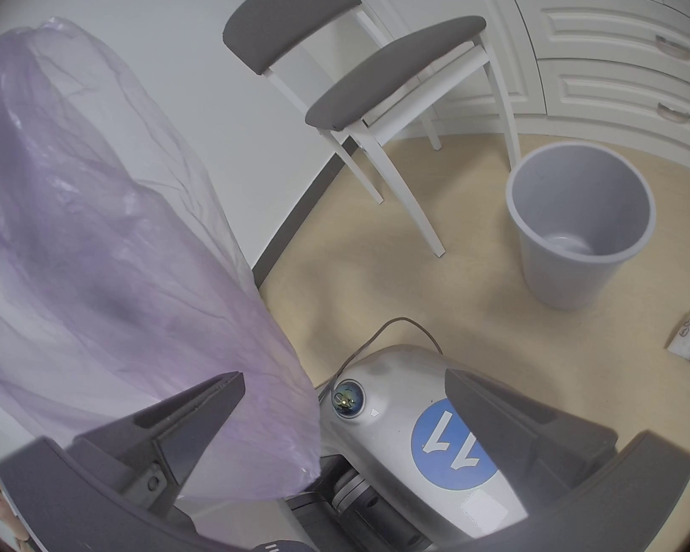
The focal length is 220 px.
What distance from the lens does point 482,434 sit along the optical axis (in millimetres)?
60

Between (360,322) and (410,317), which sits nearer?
(410,317)

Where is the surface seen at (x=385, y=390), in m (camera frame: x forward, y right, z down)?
(0.248, 0.049, 0.139)

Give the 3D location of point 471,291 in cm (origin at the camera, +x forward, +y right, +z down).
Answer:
(47.6, 30.0, 3.8)

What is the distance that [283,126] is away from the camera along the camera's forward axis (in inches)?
36.25

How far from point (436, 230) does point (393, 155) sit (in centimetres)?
53.6

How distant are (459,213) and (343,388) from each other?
0.565 m

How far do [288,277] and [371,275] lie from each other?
1.542 ft

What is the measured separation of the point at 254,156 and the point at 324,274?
665 millimetres

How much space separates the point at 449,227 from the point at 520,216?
0.275 meters

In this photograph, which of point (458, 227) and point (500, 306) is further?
point (458, 227)

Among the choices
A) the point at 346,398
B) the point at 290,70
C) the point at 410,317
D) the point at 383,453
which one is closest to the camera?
the point at 383,453

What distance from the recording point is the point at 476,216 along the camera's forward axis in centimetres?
54.0

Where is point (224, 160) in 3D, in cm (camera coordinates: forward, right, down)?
(84.0, -54.9, -52.3)

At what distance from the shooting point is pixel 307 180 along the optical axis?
110.2 centimetres

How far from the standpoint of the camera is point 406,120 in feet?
1.021

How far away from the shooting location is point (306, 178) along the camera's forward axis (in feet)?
3.586

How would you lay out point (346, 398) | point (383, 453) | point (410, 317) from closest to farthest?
1. point (383, 453)
2. point (346, 398)
3. point (410, 317)

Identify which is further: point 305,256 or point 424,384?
point 305,256

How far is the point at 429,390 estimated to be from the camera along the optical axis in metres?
0.225

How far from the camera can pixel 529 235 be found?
229mm

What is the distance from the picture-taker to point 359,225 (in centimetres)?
85.0

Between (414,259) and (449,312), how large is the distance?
0.640 feet
